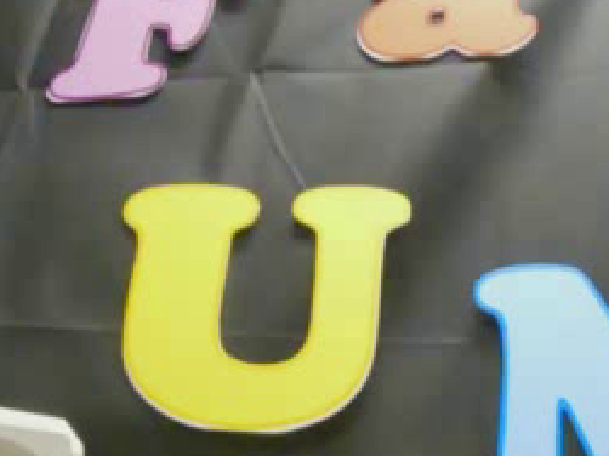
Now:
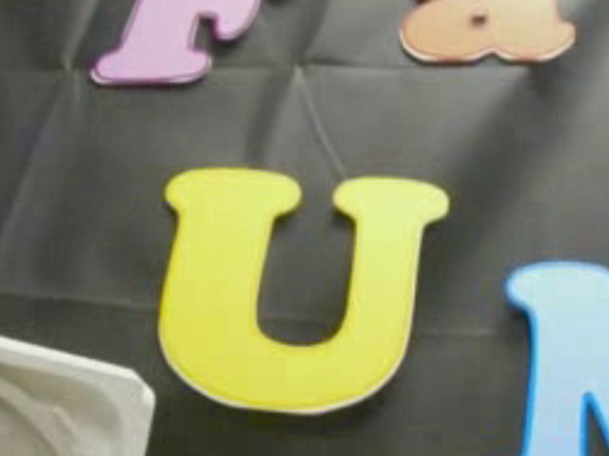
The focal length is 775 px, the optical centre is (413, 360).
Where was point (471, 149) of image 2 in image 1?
[434, 151]
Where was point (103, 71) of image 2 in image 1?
[57, 90]
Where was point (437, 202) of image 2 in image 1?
[400, 208]
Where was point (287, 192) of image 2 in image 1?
[245, 206]
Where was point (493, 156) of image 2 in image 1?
[457, 157]
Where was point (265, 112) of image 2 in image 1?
[222, 123]
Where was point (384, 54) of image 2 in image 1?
[342, 57]
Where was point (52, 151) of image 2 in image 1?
[10, 174]
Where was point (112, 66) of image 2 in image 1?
[66, 84]
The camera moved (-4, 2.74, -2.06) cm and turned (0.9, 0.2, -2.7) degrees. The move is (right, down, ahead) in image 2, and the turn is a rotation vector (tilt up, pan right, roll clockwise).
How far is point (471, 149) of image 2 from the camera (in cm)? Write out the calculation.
Match in image 1: (434, 151)
Lens distortion: too large to triangulate
Depth: about 93.7 cm
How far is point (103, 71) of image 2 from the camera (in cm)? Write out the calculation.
Match in image 1: (57, 90)
Lens distortion: too large to triangulate
Depth: about 98.7 cm
